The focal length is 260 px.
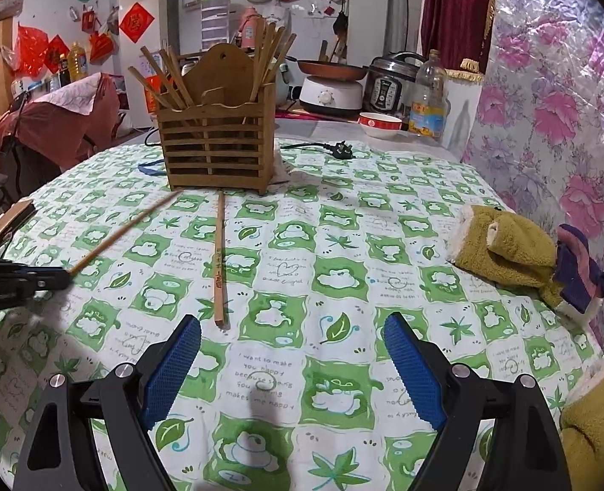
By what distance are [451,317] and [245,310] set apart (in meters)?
0.158

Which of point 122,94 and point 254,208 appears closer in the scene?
point 254,208

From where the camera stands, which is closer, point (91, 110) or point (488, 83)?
point (488, 83)

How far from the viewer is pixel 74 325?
0.140 metres

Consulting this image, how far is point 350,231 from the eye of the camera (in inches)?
10.36

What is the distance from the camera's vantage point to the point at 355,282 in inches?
8.02

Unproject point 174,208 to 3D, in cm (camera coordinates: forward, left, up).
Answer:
(28.7, 15.4, 4.5)

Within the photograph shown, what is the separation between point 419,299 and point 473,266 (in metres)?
0.079

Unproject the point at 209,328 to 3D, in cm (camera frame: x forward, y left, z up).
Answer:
(16.3, 6.2, -5.6)

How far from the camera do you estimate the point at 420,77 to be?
585 millimetres

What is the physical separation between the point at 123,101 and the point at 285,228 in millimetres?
3006

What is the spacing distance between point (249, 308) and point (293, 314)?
31 millimetres

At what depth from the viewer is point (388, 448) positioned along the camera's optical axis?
10.3cm

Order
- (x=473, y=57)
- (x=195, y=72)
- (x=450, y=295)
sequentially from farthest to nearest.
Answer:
(x=473, y=57) → (x=195, y=72) → (x=450, y=295)

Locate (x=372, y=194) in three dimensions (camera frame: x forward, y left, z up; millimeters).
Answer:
(332, -92, 67)

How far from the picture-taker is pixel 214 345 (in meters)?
0.152

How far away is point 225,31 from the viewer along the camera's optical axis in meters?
1.509

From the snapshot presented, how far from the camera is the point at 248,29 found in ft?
4.846

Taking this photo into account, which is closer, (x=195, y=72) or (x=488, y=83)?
(x=195, y=72)

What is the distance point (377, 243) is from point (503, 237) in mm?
126

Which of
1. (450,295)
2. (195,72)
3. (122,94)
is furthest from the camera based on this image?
(122,94)

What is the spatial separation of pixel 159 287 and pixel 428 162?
52.3cm

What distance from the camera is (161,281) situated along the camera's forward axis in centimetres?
19.3
